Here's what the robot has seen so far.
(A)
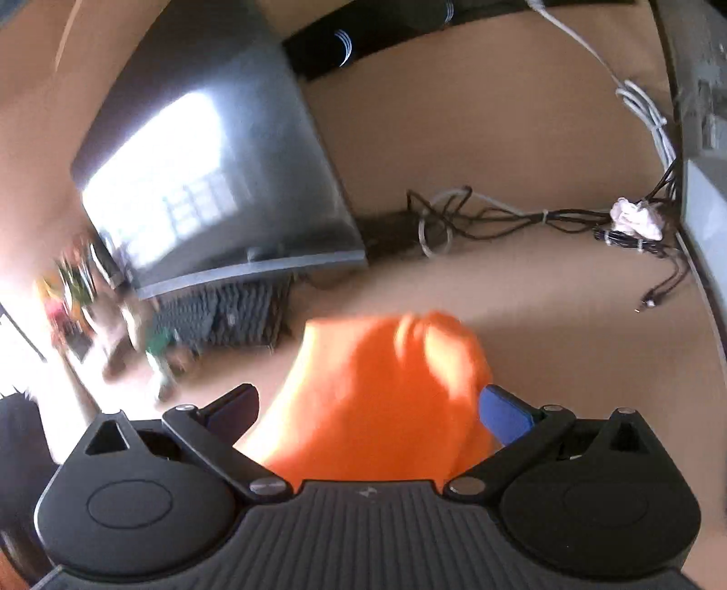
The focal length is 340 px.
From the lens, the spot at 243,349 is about 0.54 meters away.
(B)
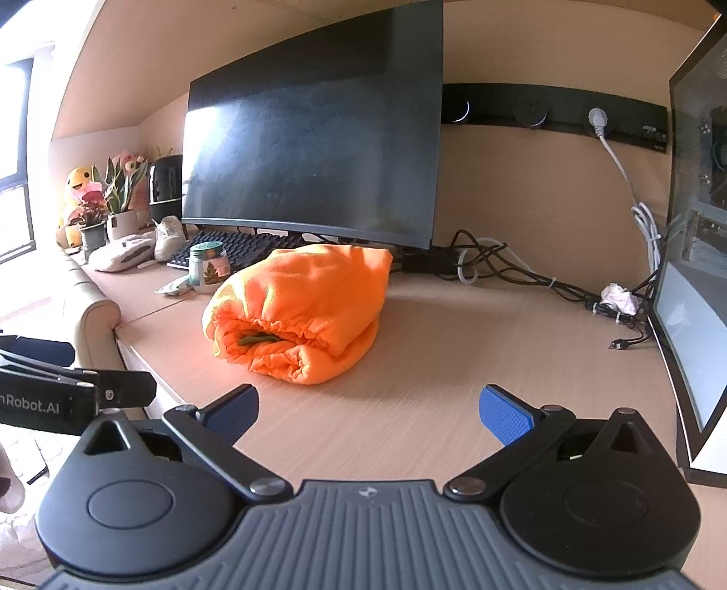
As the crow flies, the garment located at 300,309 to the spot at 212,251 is 0.32 meters.
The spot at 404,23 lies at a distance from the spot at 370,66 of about 0.10 meters.
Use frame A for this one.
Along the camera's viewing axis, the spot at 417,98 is 0.36 meters out.
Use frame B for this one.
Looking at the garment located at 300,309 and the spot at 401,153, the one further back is the spot at 401,153.
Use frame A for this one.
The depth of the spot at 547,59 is 0.26 meters.
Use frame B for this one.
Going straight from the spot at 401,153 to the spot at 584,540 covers 0.53 meters.
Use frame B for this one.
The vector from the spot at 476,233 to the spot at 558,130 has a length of 0.25 meters.
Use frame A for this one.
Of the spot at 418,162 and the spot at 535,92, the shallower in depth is the spot at 535,92.
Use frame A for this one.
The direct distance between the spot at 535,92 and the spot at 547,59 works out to 0.05 meters.
